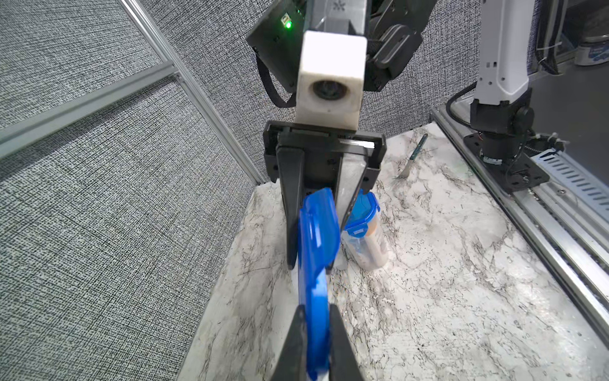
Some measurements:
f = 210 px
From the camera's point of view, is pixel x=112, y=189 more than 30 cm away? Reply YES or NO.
YES

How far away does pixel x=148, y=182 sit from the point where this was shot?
Approximately 54.6 cm.

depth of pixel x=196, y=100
The depth is 74.2 cm.

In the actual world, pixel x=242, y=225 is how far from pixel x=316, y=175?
They're about 59.4 cm apart.

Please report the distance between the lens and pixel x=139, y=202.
51.7 cm.

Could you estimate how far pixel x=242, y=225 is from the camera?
Estimated at 71.4 cm.

